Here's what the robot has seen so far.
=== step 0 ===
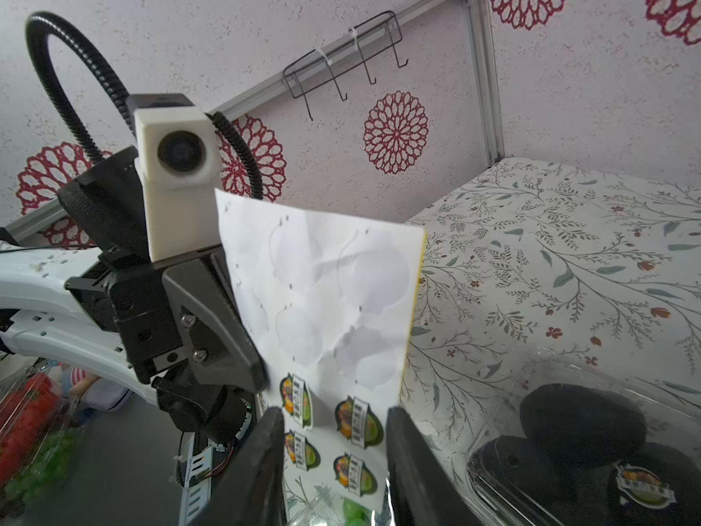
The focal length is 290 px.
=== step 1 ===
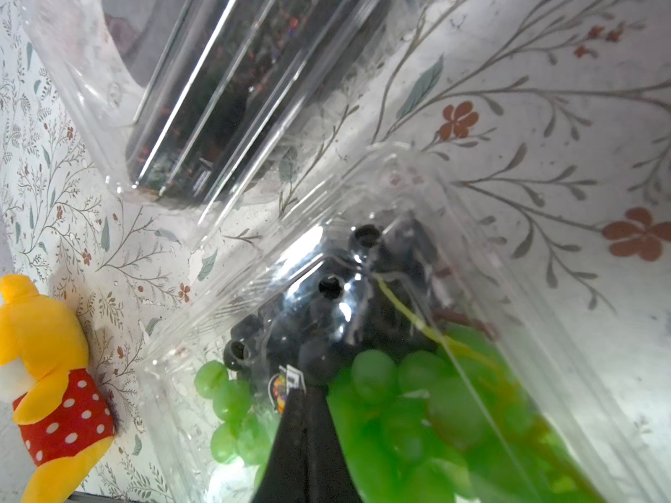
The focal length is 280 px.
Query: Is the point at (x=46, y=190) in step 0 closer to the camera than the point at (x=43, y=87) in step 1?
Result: no
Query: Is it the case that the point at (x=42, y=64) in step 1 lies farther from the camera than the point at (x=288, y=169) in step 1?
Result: yes
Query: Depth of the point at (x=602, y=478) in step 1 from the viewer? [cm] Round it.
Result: 12
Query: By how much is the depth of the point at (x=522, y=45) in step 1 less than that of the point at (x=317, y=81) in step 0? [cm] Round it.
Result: 46
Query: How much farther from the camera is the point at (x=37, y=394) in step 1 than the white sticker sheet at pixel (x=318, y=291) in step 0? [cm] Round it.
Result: 14
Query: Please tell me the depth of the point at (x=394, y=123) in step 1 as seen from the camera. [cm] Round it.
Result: 14
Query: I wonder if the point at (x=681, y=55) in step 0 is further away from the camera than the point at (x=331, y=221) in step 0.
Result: yes
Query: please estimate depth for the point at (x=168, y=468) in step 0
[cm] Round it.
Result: 45
